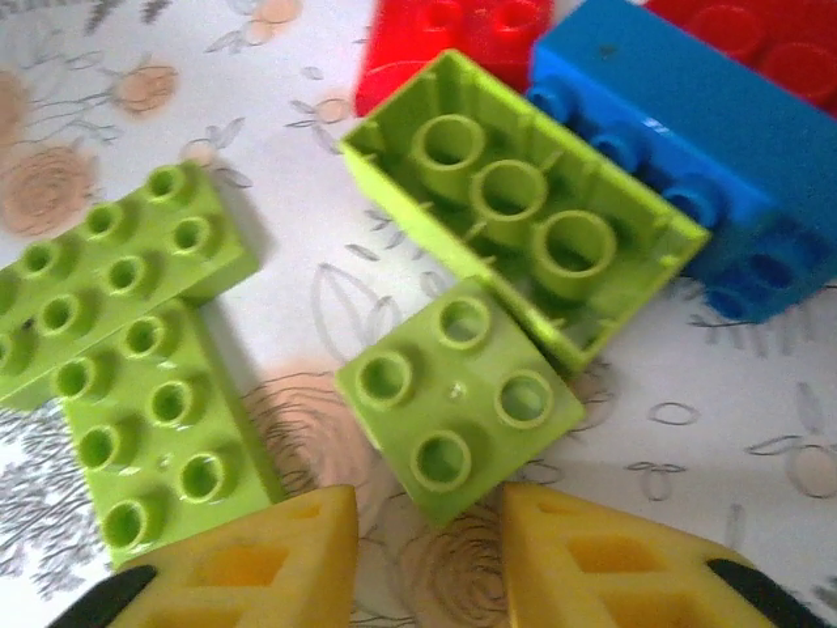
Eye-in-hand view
**How far away from the viewer does the red lego near (495,32) sit in cm? Roughly is fine.**
11

**The green lego near (454,395) — how wide is it in reality in cm? Roughly is fine.**
3

**distance the green lego near (454,395) and the blue brick near (730,147)
[cm] Roughly is fine.**
6

